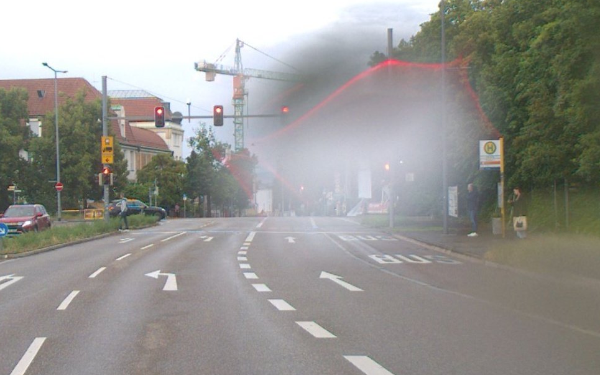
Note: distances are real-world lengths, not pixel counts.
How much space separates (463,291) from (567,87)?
58.9 feet

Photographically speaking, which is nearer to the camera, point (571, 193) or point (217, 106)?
point (571, 193)

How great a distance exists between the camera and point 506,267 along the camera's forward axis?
2312cm

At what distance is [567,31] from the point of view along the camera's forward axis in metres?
33.4

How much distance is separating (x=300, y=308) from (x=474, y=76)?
118ft

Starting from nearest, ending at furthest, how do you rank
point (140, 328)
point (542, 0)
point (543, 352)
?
point (543, 352), point (140, 328), point (542, 0)

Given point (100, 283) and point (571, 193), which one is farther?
point (571, 193)

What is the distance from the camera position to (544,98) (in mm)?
35055

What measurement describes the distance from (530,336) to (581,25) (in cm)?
2123

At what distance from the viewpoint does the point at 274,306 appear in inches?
574

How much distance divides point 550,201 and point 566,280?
71.8 feet

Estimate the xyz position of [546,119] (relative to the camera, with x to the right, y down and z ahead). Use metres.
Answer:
(8.29, -2.18, 34.38)

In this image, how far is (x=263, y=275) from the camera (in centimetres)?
2067

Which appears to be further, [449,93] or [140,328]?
[449,93]

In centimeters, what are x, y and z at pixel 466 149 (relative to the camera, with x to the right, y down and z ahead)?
(692, -151, 4241)

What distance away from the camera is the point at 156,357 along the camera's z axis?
9770mm

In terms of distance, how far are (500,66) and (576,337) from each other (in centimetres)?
3207

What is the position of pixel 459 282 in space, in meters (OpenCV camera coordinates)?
(3.02, 1.71, 19.27)

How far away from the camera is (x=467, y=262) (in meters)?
25.8

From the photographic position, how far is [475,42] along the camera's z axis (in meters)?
48.2

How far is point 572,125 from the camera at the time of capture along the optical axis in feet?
110

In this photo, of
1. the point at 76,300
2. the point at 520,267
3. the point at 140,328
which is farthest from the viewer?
the point at 520,267

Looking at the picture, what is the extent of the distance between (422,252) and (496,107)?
40.4ft
